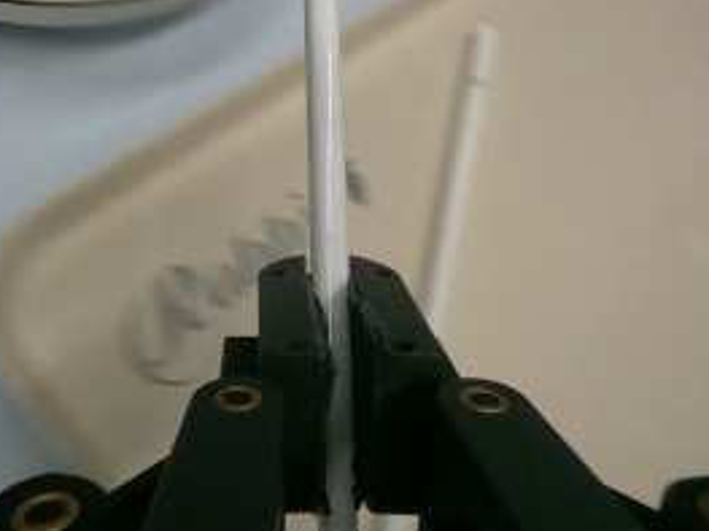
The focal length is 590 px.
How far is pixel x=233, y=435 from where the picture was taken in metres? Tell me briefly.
Looks like 0.059 meters.
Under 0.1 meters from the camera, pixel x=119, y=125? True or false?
false
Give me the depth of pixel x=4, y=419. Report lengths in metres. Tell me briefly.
Roughly 0.148 meters.
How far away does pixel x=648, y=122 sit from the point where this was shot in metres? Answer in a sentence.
Its depth is about 0.269 meters.
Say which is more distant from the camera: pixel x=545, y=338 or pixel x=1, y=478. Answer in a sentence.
It would be pixel x=545, y=338.
